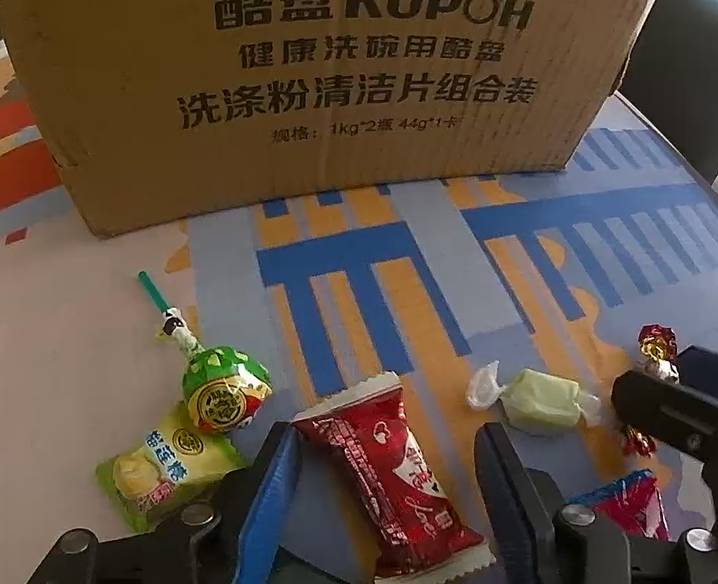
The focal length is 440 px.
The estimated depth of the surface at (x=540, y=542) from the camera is 2.5 inches.
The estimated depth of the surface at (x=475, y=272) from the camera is 6.5 inches.
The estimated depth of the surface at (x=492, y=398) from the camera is 5.1 inches.
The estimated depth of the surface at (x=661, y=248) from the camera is 7.3 inches.
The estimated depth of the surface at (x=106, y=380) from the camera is 5.2 inches.
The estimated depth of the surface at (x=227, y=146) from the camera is 5.7 inches.
